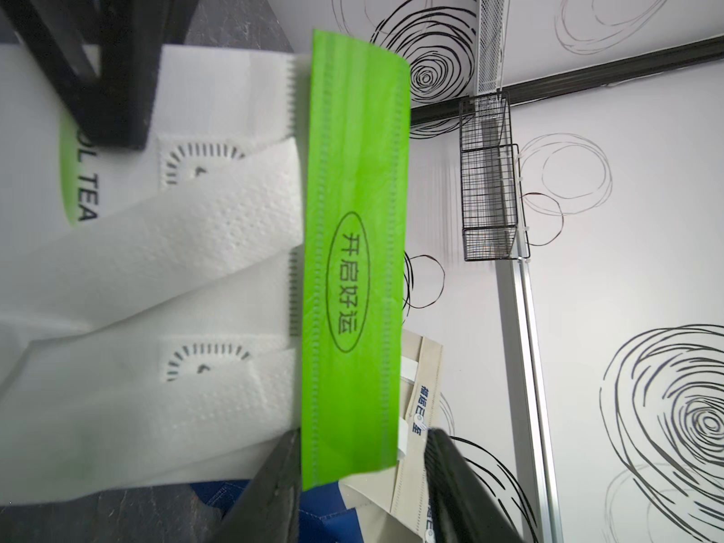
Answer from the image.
From the viewpoint of this photo, the point at (629, 230) is 23.8 inches away.
The 3D distance between the point at (240, 408) and the point at (13, 72) comes to 4.1 inches.
The estimated distance from the point at (588, 525) to the point at (225, 475) is 26.6 inches.
Of the point at (588, 525) and the point at (408, 352), the one with the larger depth is the point at (588, 525).
From the viewpoint of this photo, the point at (225, 475) is 3.6 inches away.
The camera depth at the point at (240, 408) is 3.5 inches.
The camera's distance to the point at (255, 328) comes out to 3.6 inches.
Relative to the camera, the point at (13, 72) sits at a depth of 3.2 inches.
